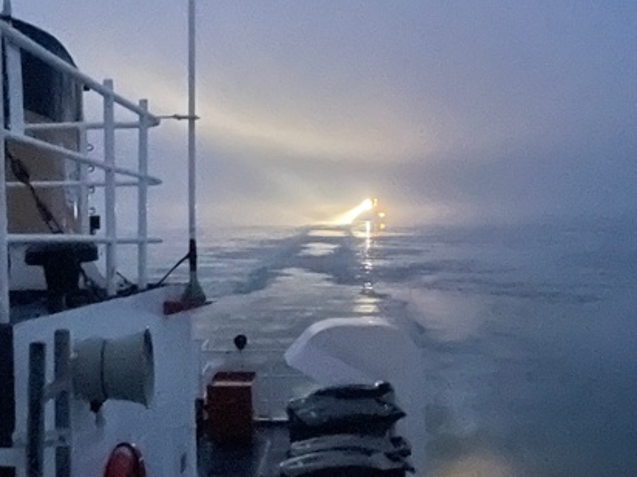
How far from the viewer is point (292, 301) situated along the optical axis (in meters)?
55.2

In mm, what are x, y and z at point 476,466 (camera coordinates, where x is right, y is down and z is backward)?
(4990, 7446, -30549)

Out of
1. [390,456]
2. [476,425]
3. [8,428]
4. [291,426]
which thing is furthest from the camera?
[476,425]

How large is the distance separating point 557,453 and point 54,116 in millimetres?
30550

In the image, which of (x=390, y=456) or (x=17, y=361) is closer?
(x=17, y=361)

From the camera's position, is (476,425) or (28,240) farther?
(476,425)

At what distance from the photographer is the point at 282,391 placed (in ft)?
75.8

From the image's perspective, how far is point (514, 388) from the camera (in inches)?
1711

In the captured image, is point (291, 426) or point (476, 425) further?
point (476, 425)

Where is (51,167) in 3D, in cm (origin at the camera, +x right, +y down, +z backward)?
(-199, -53, -651)

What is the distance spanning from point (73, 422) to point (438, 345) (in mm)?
47224

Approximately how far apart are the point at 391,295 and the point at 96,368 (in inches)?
2477

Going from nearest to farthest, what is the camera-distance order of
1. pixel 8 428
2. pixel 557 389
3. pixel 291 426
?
pixel 8 428 → pixel 291 426 → pixel 557 389

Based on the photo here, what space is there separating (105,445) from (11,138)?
70.7 inches

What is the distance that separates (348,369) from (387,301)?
152 ft

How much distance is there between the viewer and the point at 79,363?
353 centimetres

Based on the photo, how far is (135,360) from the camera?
3.51m

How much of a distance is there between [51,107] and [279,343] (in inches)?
1226

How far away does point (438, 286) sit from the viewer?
8137cm

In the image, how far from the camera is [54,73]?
6.81 m

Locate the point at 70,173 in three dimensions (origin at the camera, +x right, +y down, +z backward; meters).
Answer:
(-2.15, -0.56, -7.56)

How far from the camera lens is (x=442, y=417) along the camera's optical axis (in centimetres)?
3606

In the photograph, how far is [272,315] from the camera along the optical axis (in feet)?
157
